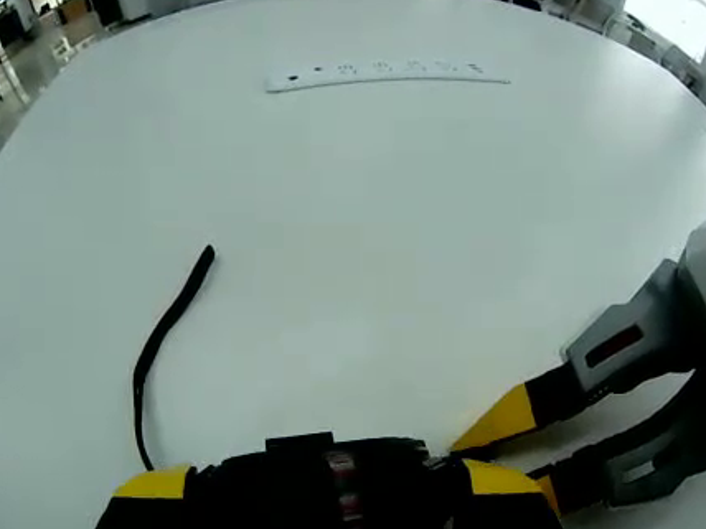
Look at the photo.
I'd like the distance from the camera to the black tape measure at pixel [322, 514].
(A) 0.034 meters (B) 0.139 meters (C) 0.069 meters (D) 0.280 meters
(C)
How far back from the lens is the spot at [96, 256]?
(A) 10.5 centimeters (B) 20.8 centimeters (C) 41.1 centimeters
(B)
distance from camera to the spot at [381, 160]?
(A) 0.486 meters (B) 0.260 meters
(B)
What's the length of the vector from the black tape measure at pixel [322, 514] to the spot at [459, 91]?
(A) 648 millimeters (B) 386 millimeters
(B)
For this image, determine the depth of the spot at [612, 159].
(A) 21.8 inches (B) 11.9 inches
(B)
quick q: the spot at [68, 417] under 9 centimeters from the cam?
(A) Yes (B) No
(B)
